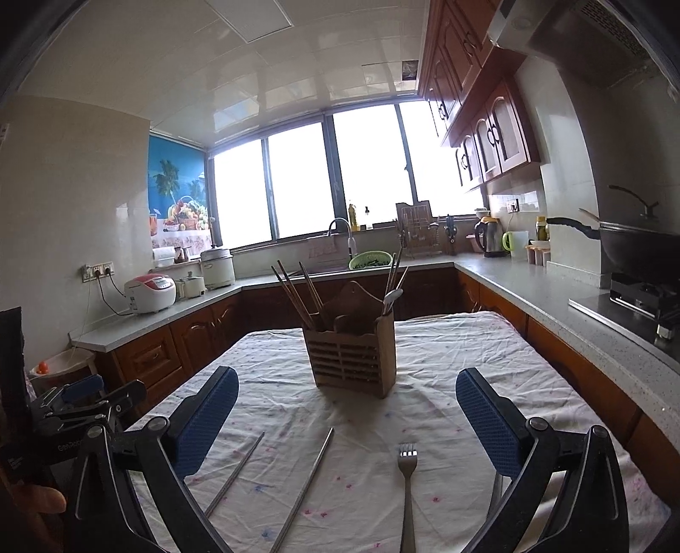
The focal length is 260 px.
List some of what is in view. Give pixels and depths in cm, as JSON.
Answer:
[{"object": "metal fork", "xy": [407, 489], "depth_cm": 22.1}, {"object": "slatted wooden utensil holder", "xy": [351, 360], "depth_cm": 42.8}]

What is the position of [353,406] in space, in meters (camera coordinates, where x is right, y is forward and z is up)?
(0.014, 0.402, -0.187)

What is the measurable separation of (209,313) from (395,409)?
1379 millimetres

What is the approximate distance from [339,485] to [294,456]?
0.082 meters

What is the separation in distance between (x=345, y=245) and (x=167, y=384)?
1.649 meters

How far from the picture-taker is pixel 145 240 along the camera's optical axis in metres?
1.479

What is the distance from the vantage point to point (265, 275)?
7.275ft

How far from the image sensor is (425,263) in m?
1.580

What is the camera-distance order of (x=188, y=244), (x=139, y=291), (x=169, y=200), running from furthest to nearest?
(x=188, y=244) → (x=169, y=200) → (x=139, y=291)

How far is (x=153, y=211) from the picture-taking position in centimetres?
165.8

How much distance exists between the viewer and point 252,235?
2.503m

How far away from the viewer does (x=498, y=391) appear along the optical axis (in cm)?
35.3

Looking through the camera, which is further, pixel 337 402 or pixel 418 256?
pixel 418 256

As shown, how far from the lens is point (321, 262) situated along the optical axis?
2.202m

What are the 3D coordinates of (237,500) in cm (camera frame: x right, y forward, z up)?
(-12.7, 21.7, -24.6)

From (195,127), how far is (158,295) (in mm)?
1696

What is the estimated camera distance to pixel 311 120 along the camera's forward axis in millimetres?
2119

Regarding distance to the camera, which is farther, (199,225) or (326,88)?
(199,225)
